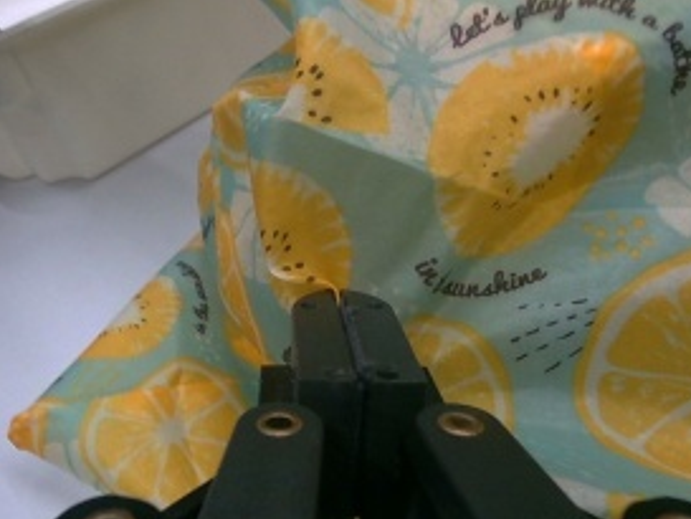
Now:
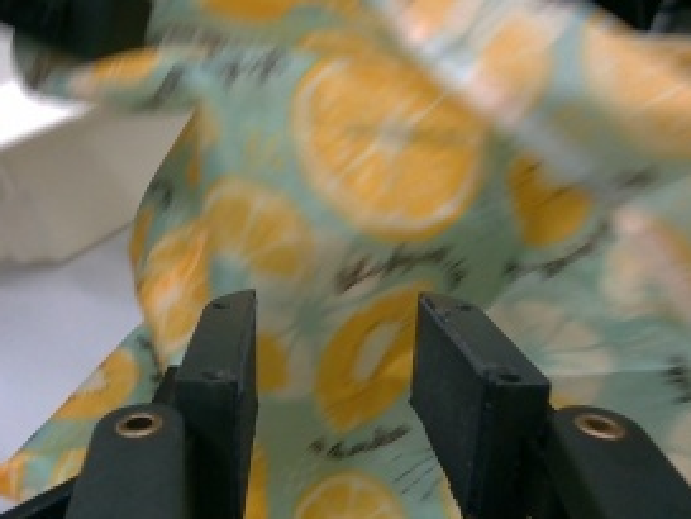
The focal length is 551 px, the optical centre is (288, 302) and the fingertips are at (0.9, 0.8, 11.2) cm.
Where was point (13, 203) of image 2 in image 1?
[31, 108]
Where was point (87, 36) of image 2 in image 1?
out of view
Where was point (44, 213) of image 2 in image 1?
[68, 122]
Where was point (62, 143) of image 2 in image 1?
[78, 26]
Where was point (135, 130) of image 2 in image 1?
[166, 14]
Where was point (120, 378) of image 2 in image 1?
[158, 311]
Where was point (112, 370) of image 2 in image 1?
[149, 302]
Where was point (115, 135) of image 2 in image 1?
[139, 16]
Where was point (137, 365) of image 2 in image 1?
[179, 296]
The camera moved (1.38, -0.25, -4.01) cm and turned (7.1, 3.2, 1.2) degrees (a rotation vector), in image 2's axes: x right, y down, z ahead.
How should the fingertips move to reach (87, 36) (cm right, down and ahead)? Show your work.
Match in image 1: out of view, so can't triangulate
Depth by eye: about 15.0 cm
Right of the camera = (x - centre x) * depth / focal length = (87 - 288) * 15.0 / 551 = -5.5 cm
Down from the camera = (y - centre y) * depth / focal length = (36 - 302) * 15.0 / 551 = -7.2 cm
From the fingertips = (right, down, depth) - fingertips = (-5.5, -7.2, 15.0) - (0.9, 0.8, 11.2) = (-6.4, -8.0, 3.8) cm
Between the fingers? no
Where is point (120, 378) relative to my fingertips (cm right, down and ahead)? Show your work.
Match in image 1: (158, 311)
Lens distortion: small
Corrected for the turn = (158, 311) rotated by (-7.1, -3.2, -1.2) degrees = (124, 384)
Parallax in y = 384 - 378 = 6 px, too small to triangulate
Depth by eye: about 21.7 cm
Right of the camera = (x - centre x) * depth / focal length = (120 - 288) * 21.7 / 551 = -6.6 cm
Down from the camera = (y - centre y) * depth / focal length = (378 - 302) * 21.7 / 551 = 3.0 cm
From the fingertips = (right, down, depth) - fingertips = (-6.6, 3.0, 21.7) - (0.9, 0.8, 11.2) = (-7.5, 2.2, 10.5) cm
Between the fingers? no
